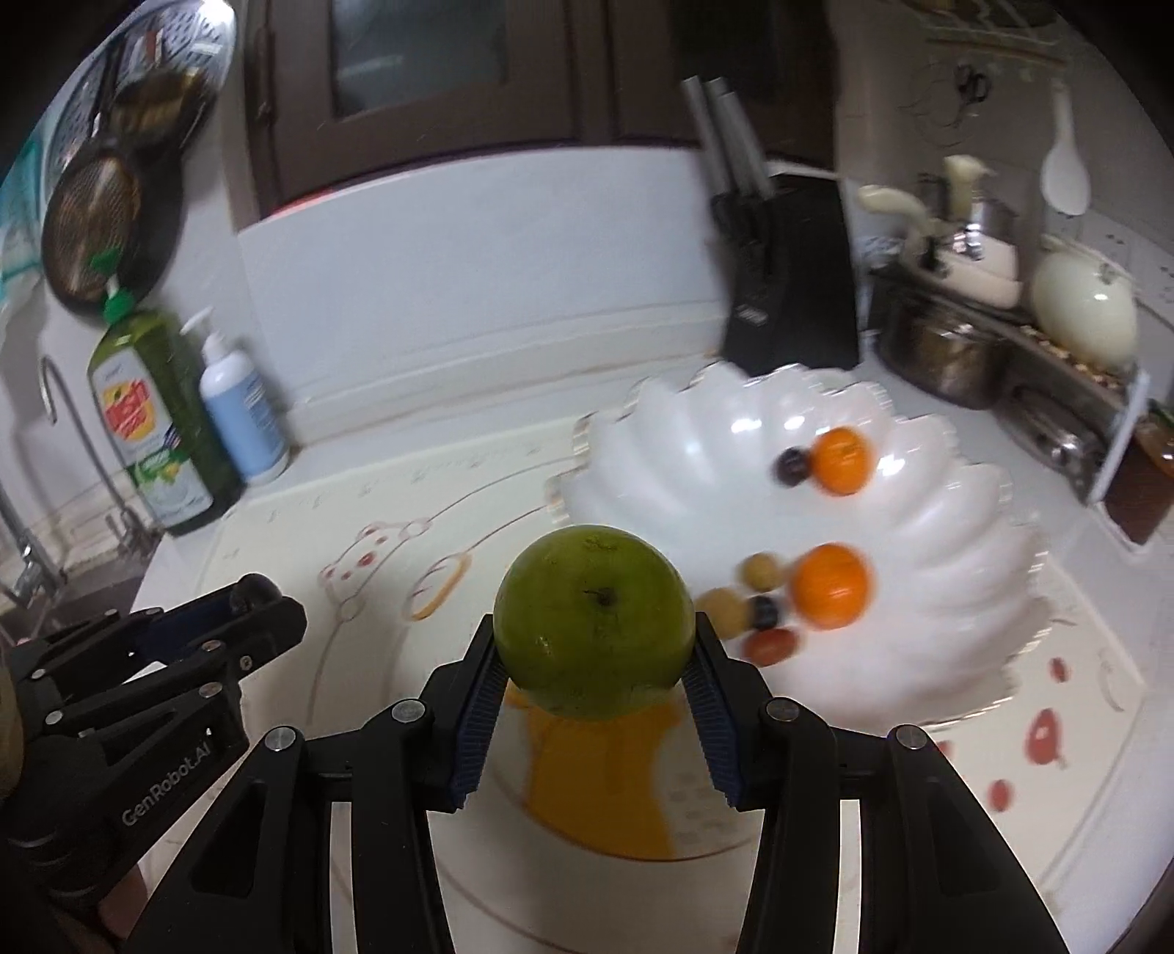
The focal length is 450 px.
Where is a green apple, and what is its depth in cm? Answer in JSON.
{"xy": [595, 621], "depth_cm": 8.9}
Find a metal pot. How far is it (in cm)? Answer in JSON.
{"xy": [947, 353], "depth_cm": 39.2}
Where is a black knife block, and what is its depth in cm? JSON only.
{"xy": [789, 272], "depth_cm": 36.6}
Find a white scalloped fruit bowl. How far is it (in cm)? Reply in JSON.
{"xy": [661, 441], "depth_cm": 30.5}
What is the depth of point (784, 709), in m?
0.071
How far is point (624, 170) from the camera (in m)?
0.371
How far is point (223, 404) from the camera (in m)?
0.309
